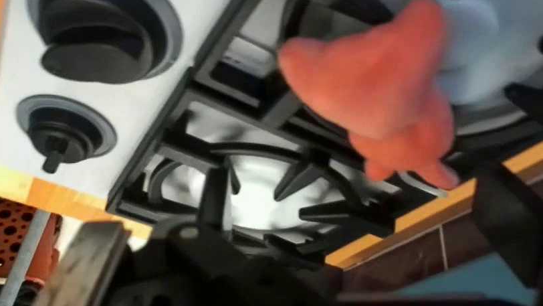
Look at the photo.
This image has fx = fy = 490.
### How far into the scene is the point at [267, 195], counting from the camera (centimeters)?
25.2 centimeters

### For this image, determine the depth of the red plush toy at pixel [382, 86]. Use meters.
0.141 meters

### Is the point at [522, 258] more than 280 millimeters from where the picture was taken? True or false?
False

